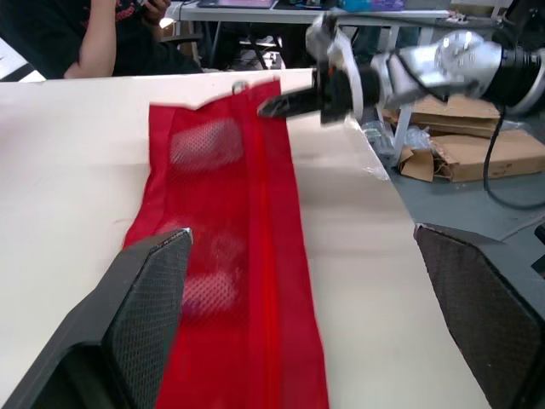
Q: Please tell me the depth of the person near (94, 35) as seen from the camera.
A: 81.2 centimeters
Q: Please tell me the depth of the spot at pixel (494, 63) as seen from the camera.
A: 32.1 centimeters
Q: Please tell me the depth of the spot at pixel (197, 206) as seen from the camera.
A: 33.9 centimeters
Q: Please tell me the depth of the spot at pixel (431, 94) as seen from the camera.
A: 33.9 centimeters
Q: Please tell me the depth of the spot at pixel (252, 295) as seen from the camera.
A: 26.6 centimeters
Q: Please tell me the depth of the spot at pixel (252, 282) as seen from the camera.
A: 27.4 centimeters
